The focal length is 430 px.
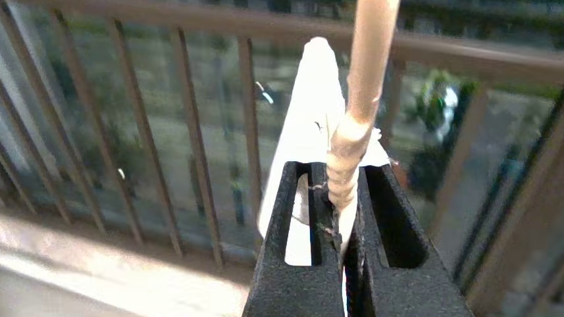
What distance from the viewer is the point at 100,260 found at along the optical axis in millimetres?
1366

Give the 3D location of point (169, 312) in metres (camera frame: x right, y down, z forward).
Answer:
(-0.341, 0.464, 1.308)

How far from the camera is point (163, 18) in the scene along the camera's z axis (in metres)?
0.660

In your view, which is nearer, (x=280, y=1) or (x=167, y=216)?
(x=280, y=1)

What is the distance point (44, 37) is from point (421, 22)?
2.398 feet

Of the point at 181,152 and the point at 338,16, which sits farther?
the point at 181,152

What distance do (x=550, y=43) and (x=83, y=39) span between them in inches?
31.83

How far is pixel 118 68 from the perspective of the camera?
869mm

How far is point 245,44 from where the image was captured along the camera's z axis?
2.355 ft

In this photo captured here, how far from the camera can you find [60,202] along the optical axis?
1.353 metres

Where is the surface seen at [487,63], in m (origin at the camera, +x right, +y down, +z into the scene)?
(0.265, -0.123, 0.544)

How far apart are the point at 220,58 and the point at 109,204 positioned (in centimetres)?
72.8

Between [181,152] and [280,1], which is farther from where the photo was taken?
[181,152]

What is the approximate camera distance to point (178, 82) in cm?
84.8

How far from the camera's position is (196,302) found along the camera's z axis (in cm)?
123.2

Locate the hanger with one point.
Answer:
(369,45)

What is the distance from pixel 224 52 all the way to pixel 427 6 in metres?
0.346

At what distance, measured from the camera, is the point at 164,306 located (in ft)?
4.263
